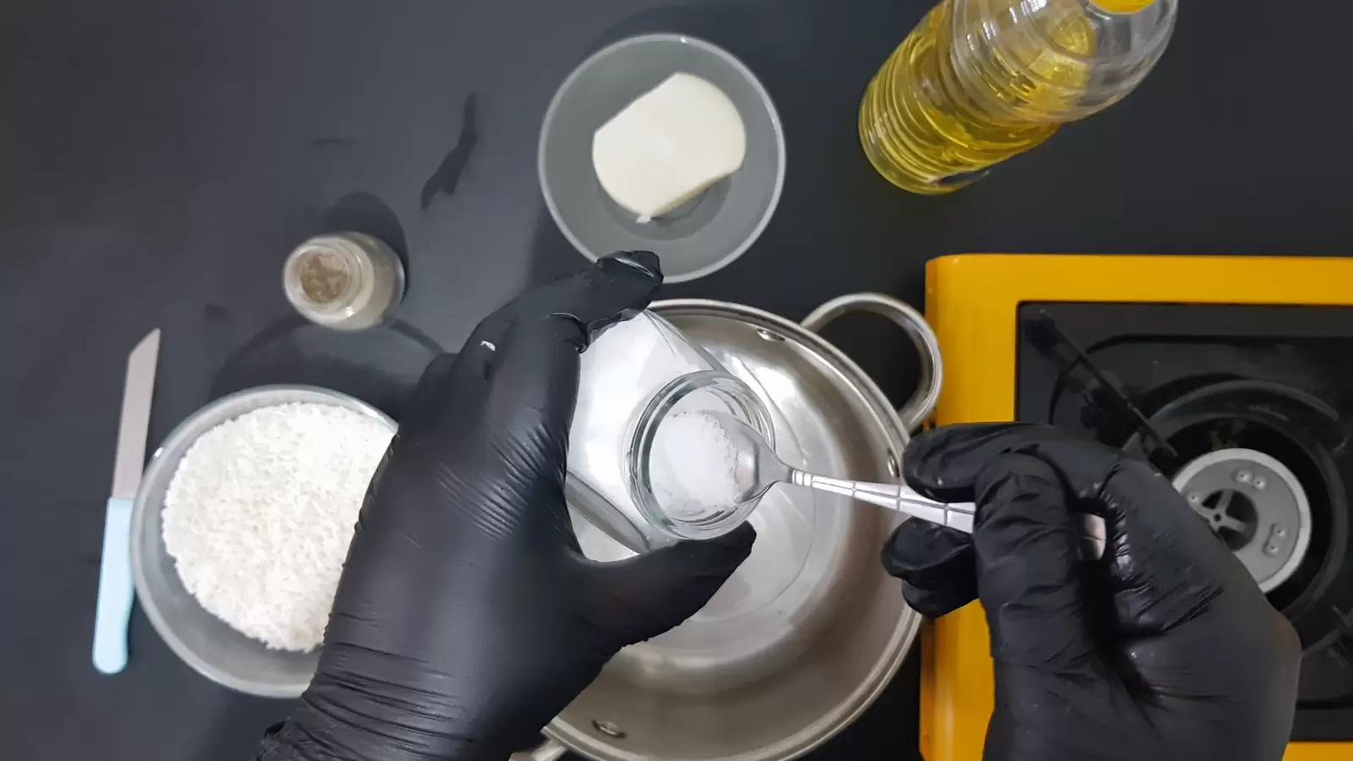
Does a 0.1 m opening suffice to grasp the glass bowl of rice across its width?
no
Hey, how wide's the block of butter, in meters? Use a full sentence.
A grasp on the block of butter requires a jaw opening of about 0.071 m.
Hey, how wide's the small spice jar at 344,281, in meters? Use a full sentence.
The real width of the small spice jar at 344,281 is roughly 0.045 m.
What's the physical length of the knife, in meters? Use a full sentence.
In the real world, the longest dimension of the knife is about 0.169 m.
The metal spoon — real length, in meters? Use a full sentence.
From one end to the other, the metal spoon is roughly 0.162 m.
